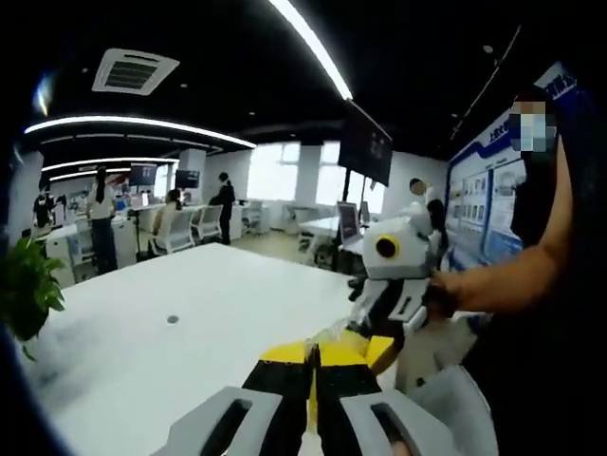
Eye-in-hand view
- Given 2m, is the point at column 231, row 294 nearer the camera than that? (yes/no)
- Yes
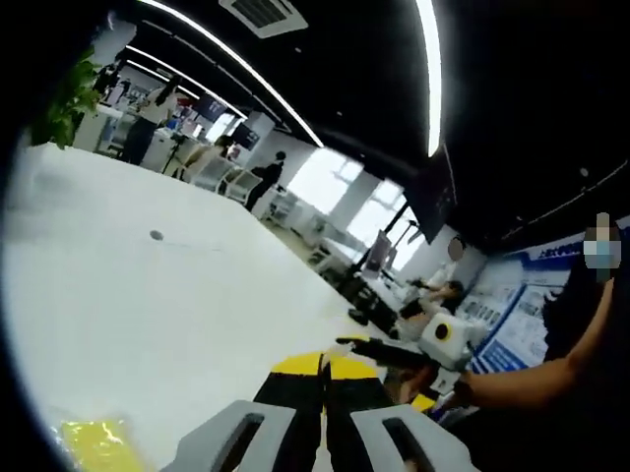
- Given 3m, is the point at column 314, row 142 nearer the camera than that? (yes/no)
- No
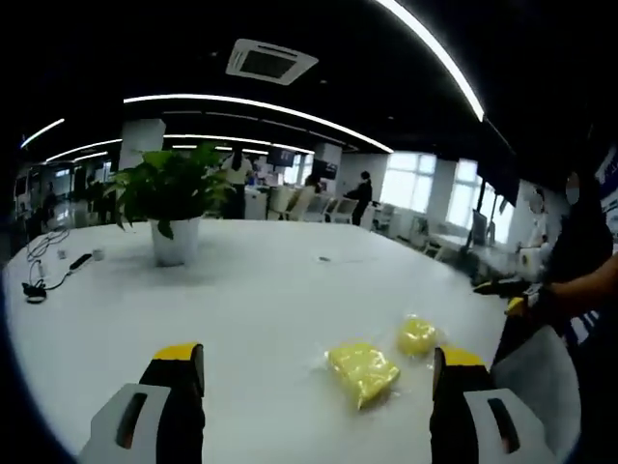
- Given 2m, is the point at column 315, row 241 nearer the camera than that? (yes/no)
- Yes
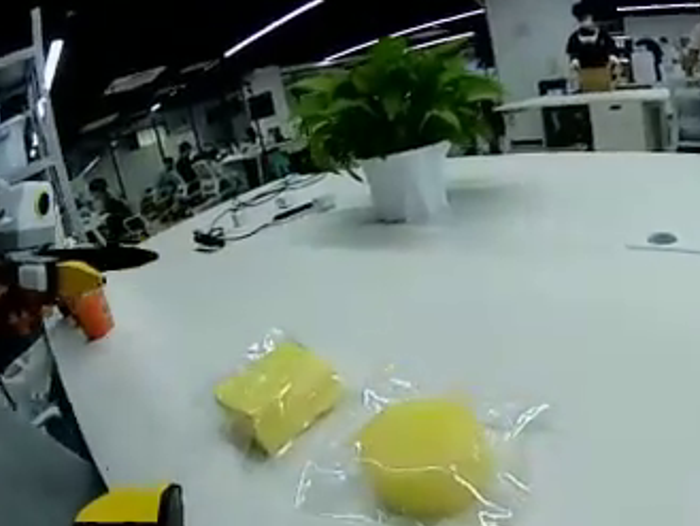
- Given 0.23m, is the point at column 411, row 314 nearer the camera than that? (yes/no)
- No
